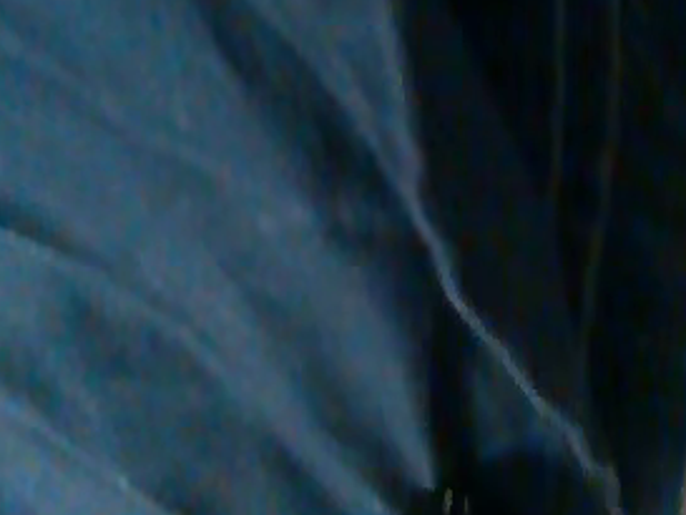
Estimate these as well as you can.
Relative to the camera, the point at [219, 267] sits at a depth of 0.109 meters.
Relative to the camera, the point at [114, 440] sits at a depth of 0.130 meters.
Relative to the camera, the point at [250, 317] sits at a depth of 0.108 meters.
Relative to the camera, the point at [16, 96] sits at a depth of 0.121 meters.
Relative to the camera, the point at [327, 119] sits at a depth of 0.093 meters.
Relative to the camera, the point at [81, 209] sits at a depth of 0.120 meters.
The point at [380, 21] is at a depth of 0.086 meters.
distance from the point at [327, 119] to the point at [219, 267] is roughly 0.027 meters
